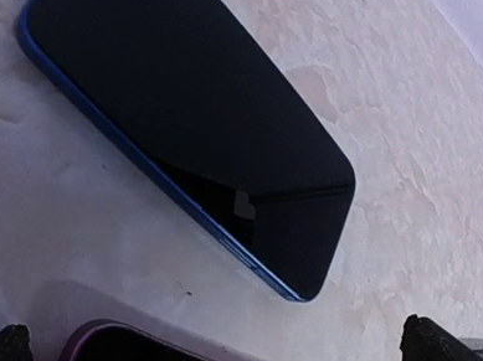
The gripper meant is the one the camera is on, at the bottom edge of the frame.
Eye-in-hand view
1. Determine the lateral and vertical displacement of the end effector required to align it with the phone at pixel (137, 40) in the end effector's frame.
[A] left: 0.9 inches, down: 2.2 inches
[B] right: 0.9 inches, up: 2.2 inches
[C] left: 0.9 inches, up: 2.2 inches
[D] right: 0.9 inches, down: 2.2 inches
C
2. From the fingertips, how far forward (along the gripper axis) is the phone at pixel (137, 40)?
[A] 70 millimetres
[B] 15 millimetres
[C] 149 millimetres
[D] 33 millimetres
A
